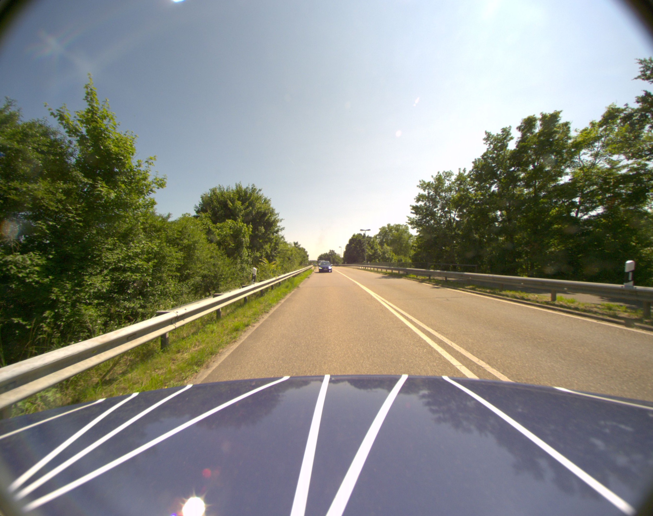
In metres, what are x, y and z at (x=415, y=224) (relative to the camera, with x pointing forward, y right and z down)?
(24.13, 9.26, -3.84)

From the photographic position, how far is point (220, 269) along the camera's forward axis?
919cm

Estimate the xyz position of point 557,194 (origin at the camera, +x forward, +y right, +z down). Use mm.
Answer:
(11759, 11800, -3372)

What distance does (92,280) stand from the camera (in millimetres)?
4243

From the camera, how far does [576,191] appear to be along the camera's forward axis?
38.1 ft

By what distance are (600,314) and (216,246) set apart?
16.1 metres

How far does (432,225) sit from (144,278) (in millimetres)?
23828

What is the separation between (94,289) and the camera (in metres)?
4.02

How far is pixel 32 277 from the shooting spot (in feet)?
11.1

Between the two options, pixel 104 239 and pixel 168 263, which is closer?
pixel 104 239

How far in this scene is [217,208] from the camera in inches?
538

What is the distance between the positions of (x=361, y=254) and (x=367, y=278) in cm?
5590

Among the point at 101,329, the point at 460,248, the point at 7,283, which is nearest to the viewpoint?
the point at 7,283

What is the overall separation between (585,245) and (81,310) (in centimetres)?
1783

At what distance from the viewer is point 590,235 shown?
41.4ft

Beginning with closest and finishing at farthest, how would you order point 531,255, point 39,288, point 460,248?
point 39,288
point 531,255
point 460,248

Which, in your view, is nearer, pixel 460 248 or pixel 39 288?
pixel 39 288

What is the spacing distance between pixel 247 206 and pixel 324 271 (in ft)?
57.1

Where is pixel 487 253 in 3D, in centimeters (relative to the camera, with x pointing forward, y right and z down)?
(1699, 1183, -55)

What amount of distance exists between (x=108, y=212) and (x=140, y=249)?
4.56 feet

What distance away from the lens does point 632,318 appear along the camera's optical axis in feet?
20.3

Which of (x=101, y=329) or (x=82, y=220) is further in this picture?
(x=101, y=329)

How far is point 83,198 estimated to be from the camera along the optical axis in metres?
4.03
